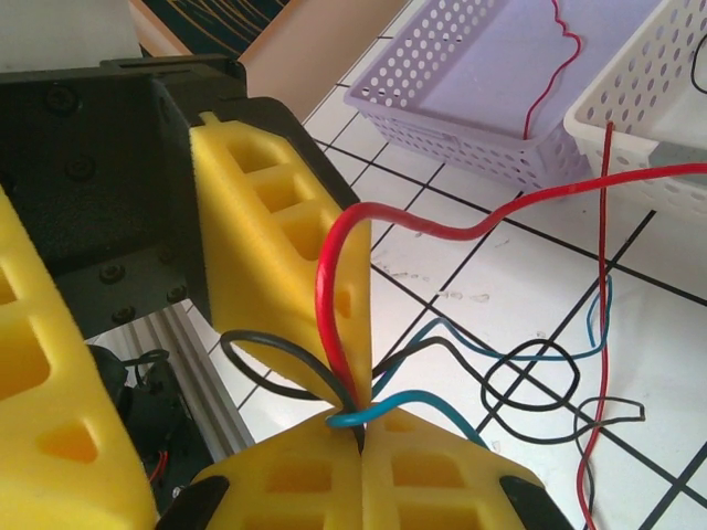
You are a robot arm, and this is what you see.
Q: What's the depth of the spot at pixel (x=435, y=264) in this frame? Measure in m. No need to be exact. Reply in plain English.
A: From the lens, the spot at pixel (x=435, y=264) is about 0.39 m away.
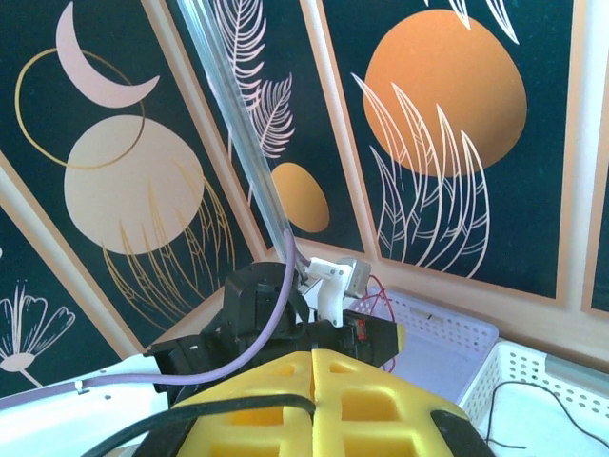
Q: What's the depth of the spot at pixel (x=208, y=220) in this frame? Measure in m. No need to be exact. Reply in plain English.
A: From the lens, the spot at pixel (x=208, y=220) is about 0.81 m away.
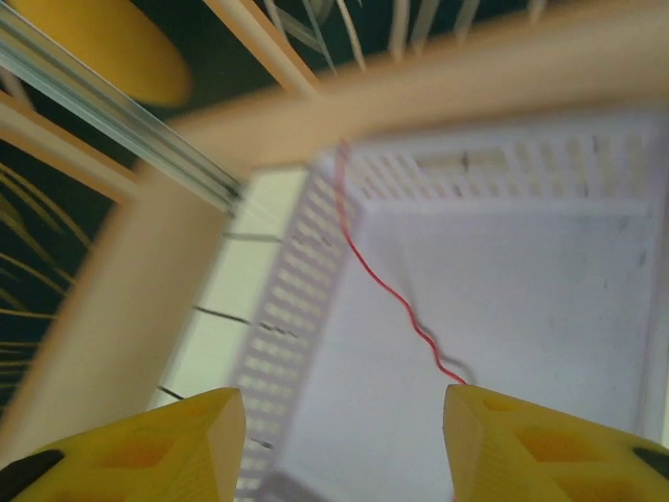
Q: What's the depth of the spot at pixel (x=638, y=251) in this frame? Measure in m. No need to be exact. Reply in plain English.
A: From the lens, the spot at pixel (x=638, y=251) is about 0.26 m away.
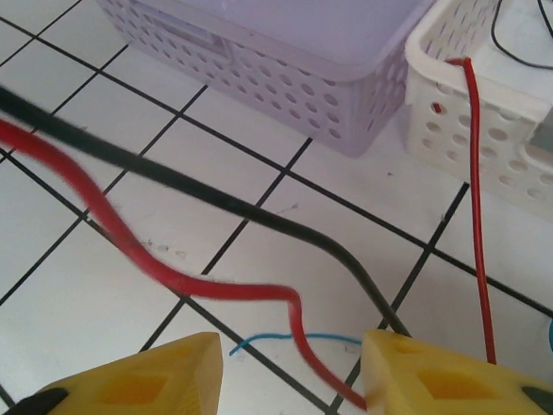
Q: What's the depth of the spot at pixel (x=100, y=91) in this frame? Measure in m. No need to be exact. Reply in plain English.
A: From the lens, the spot at pixel (x=100, y=91) is about 0.31 m away.
